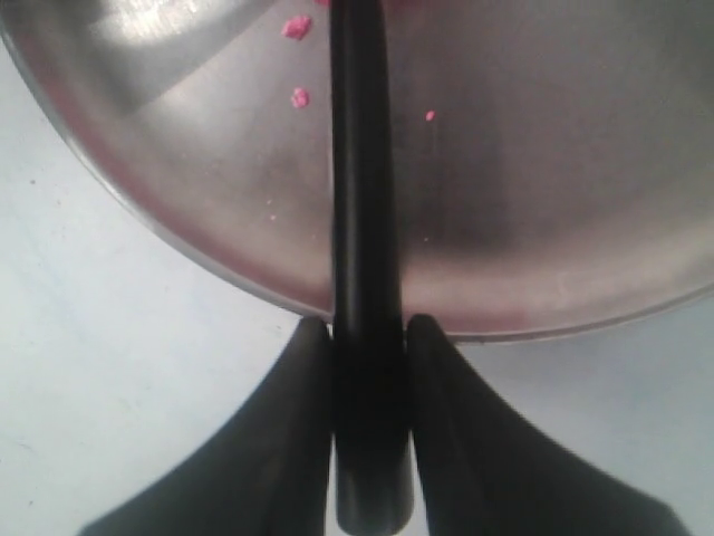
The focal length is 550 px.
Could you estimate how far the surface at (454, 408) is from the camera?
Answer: ~8.5 centimeters
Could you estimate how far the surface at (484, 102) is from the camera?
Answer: ~14.3 centimeters
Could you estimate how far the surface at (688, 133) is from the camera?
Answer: ~13.6 centimeters
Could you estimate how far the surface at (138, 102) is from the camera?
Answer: ~15.0 centimeters
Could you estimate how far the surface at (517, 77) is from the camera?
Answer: ~14.0 centimeters
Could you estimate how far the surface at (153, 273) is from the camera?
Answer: ~18.1 centimeters
